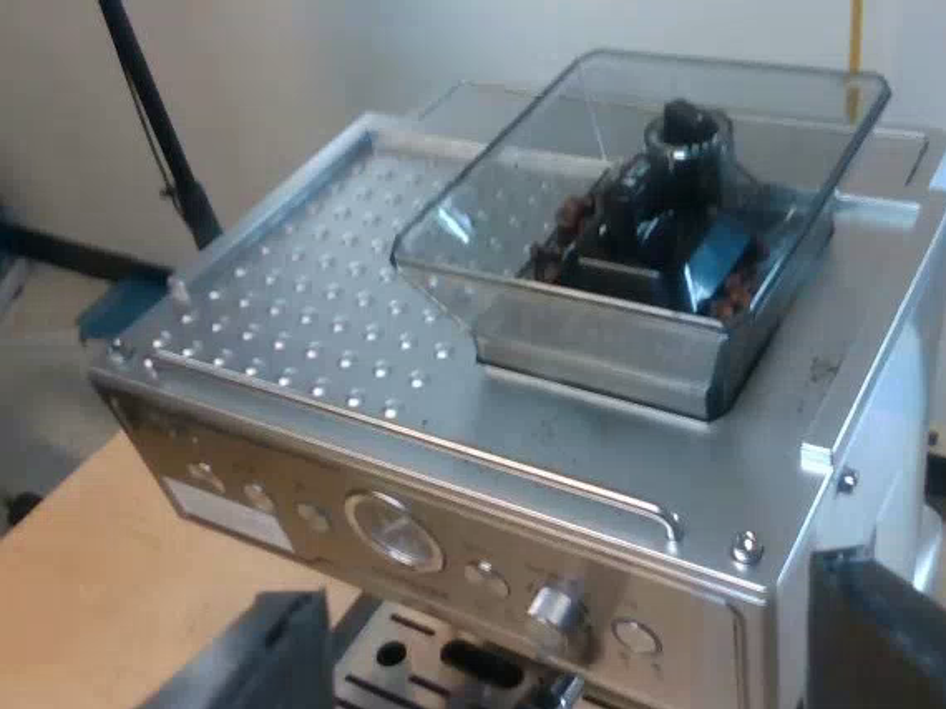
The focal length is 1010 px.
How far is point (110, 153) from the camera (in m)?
2.158
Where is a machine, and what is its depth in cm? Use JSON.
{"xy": [558, 382], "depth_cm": 37.9}
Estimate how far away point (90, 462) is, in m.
0.891
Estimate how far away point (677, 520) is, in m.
0.321
